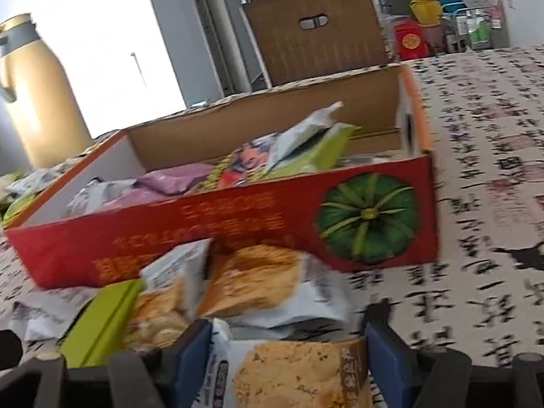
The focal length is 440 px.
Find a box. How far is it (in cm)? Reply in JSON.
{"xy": [372, 216], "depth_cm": 24.0}
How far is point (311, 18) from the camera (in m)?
1.214
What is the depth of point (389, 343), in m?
0.107
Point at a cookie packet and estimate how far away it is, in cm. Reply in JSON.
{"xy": [263, 285], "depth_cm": 22.2}
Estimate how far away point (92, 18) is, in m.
2.597
